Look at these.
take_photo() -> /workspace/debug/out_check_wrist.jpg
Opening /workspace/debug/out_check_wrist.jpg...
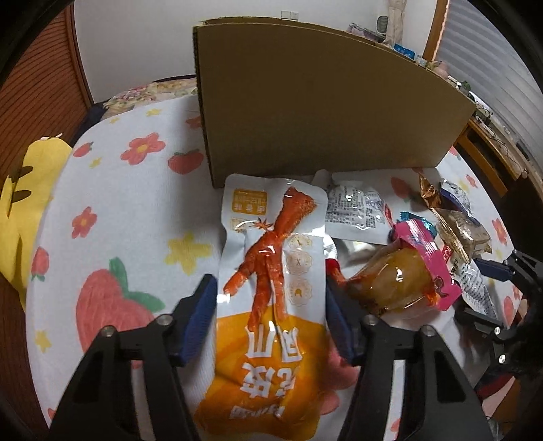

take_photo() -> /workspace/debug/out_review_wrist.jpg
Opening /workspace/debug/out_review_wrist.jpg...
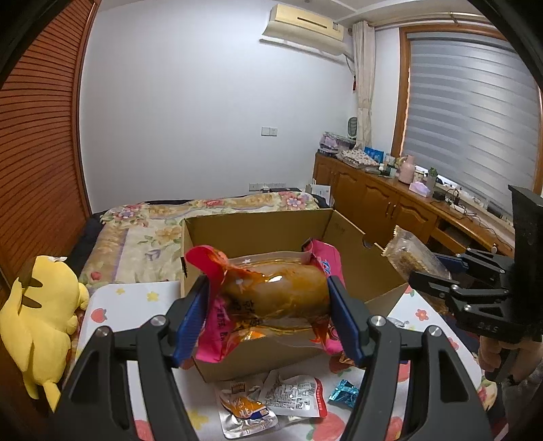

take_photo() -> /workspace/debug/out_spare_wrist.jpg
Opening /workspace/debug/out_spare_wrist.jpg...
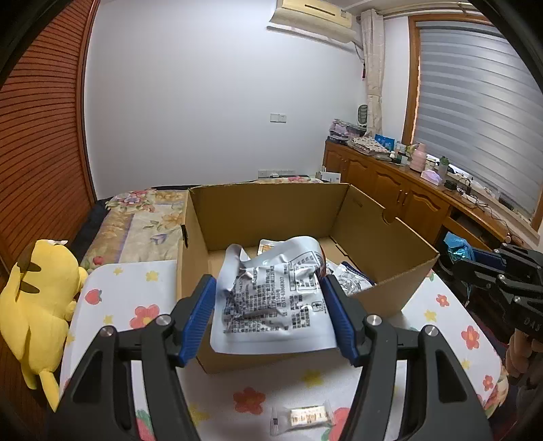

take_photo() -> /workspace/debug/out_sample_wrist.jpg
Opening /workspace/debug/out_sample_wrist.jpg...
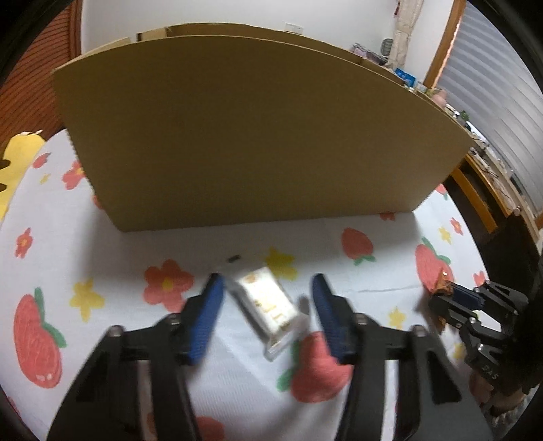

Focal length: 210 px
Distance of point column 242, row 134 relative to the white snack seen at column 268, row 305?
about 87 mm
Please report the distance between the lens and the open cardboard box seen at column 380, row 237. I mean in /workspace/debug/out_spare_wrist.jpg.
about 313 mm
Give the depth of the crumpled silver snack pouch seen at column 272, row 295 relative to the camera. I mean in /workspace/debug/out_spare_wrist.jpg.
about 94 mm
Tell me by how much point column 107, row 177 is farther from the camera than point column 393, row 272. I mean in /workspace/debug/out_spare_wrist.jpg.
about 1310 mm
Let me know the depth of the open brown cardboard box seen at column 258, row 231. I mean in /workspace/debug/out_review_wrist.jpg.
about 391 mm
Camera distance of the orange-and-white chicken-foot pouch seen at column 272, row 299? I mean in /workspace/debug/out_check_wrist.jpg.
about 104 mm
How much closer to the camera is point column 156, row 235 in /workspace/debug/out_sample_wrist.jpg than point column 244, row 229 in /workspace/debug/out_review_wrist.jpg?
248 mm
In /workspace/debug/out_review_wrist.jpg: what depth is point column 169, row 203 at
about 1257 mm
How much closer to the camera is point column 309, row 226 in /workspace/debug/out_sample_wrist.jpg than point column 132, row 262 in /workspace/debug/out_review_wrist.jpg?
553 mm
